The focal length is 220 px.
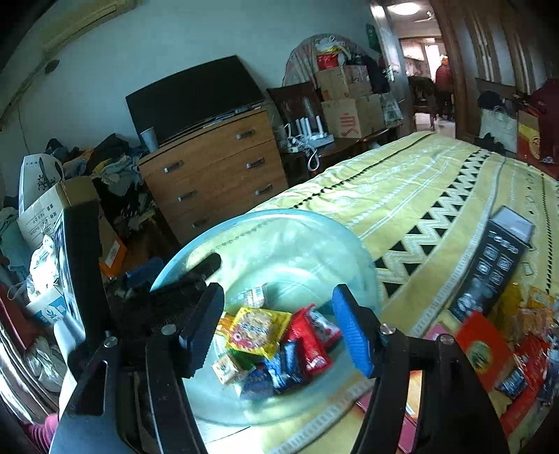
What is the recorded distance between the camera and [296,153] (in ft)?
4.281

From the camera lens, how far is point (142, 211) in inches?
38.06

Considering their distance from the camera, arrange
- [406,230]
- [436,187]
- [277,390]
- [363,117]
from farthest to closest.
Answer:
[363,117] > [436,187] > [406,230] > [277,390]

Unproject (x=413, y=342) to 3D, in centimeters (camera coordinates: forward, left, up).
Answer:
(6.8, -5.7, -4.6)

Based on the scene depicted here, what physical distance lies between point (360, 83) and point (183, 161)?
142.8cm

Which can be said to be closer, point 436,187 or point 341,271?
point 341,271

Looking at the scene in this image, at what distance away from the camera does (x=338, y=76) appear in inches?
48.58

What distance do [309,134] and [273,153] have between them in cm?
36.5

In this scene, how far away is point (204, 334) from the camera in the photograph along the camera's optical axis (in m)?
0.086

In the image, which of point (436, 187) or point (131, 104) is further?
point (131, 104)

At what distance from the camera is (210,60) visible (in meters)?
1.076

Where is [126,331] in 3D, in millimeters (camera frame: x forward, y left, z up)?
(89, 86, -56)

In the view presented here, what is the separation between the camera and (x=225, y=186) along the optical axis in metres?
1.130

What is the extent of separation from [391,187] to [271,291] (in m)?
0.468

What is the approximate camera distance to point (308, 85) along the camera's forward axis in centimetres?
142.4

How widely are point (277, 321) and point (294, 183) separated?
127.4 cm

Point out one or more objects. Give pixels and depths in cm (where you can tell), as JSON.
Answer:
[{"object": "clear glass bowl", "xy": [300, 223]}, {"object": "red box", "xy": [486, 349]}, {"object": "black box", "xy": [492, 258]}, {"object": "yellow cookie packet", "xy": [256, 329], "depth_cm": 28.3}]

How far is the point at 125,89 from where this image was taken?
0.881 metres
